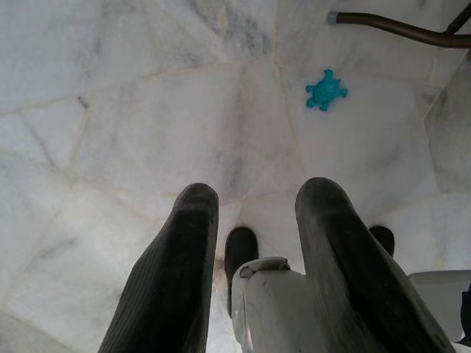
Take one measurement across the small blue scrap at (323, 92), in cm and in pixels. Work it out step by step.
Real size ≈ 9.2 cm
Edge pixels: (307, 107), (340, 79)
Apparent size = sqrt((340 - 307)^2 + (107 - 79)^2) = 43 px
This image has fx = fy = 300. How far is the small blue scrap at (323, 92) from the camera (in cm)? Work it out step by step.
Distance from the camera = focal length * real size / apparent size = 300 * 9.2 / 43 = 64.2 cm
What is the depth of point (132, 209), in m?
0.627
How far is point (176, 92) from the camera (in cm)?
63.7
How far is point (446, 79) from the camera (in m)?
0.652
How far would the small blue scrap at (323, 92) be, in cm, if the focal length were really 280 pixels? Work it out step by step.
Distance from the camera = focal length * real size / apparent size = 280 * 9.2 / 43 = 59.9 cm
